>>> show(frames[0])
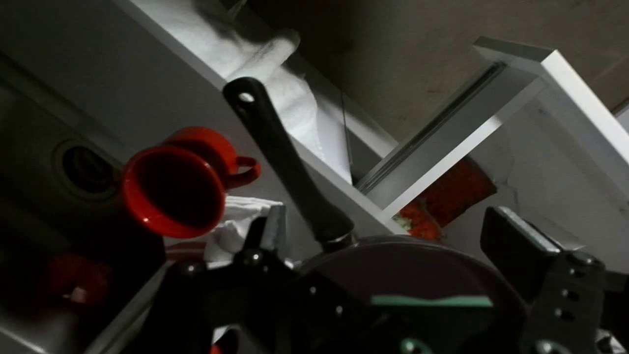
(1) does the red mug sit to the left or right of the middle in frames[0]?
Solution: Left.
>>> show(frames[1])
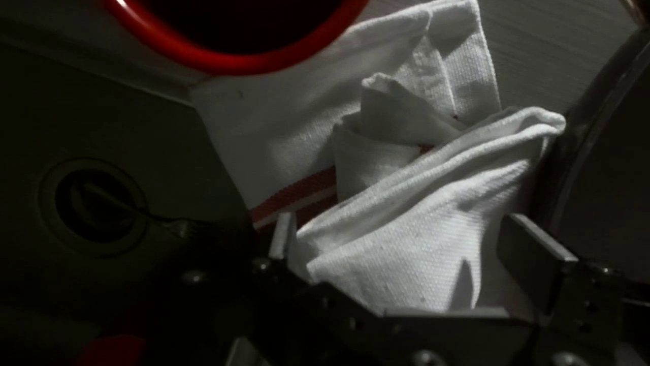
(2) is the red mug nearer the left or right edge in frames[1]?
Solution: Left.
